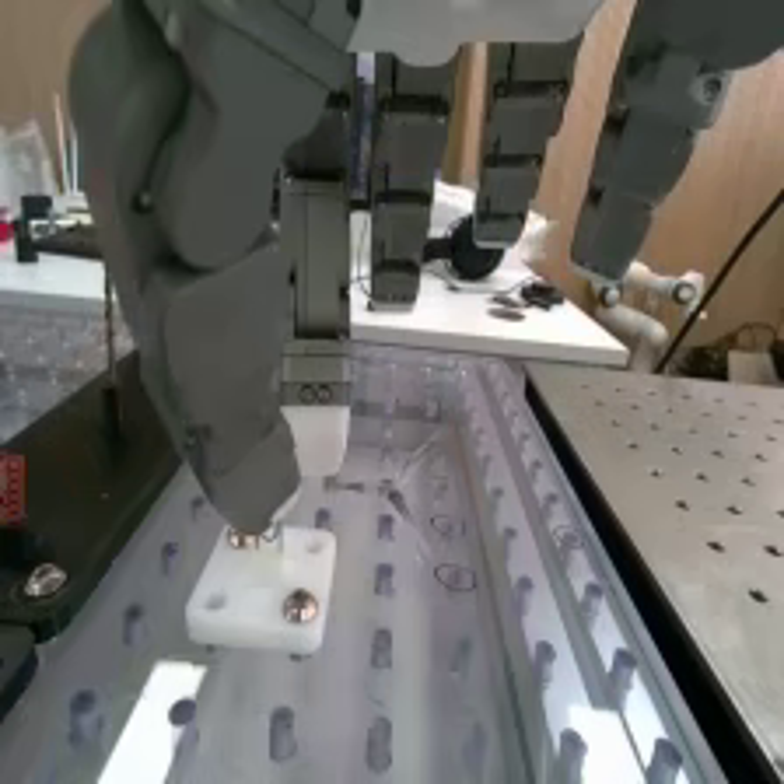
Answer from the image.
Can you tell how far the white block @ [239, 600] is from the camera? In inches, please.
Around 5.5 inches.
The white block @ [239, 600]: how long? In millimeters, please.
Around 39 millimeters.
